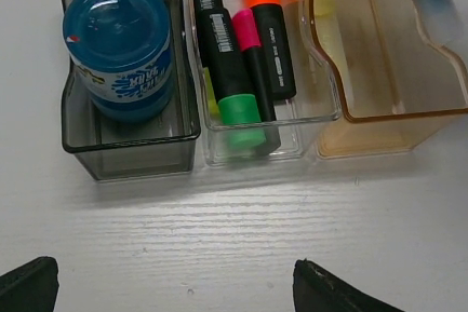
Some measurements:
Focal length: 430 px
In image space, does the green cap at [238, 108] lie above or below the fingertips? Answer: Above
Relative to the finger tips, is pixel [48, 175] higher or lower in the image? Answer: Higher
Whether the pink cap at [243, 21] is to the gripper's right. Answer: Yes
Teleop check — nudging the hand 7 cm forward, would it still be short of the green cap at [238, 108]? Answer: Yes
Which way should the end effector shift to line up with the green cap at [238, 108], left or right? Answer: Right
